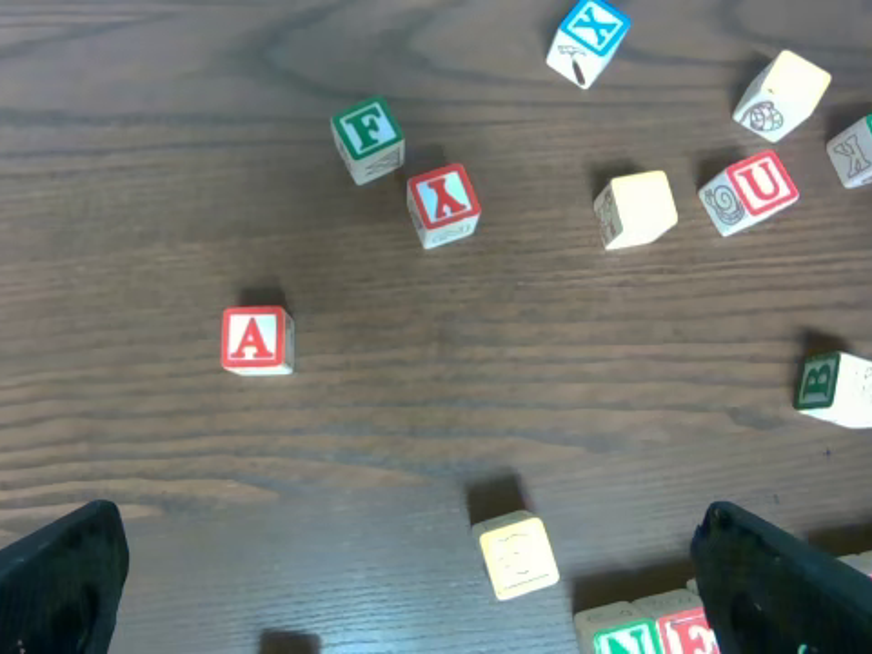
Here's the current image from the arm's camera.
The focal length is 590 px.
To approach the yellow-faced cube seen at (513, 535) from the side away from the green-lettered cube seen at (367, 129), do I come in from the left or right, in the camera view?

right

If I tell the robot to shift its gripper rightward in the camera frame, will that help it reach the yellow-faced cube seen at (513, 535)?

yes

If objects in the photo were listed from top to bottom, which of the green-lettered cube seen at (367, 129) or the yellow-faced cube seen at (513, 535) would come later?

the yellow-faced cube

